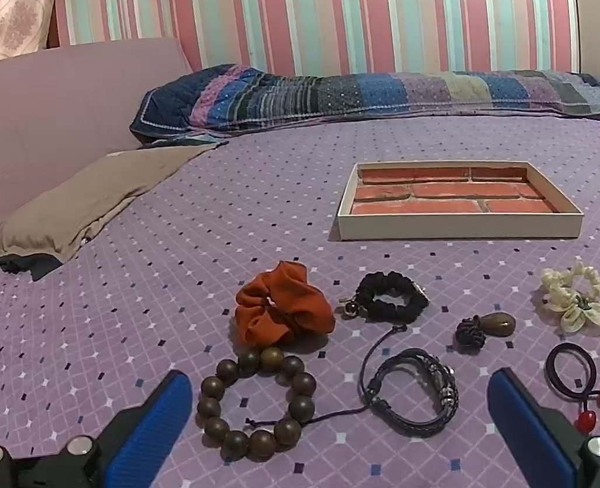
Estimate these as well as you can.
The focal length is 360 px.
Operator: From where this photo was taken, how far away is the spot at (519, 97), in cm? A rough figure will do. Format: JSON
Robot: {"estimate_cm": 111}
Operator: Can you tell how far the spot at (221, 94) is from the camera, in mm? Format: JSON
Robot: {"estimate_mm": 1433}
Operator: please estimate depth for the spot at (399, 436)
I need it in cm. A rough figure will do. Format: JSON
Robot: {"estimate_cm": 22}
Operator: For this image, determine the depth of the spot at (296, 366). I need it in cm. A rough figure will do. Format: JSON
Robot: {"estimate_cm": 27}
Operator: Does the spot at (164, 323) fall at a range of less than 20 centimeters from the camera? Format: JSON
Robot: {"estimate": false}
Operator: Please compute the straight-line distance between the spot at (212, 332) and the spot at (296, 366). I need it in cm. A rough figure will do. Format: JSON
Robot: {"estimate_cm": 11}
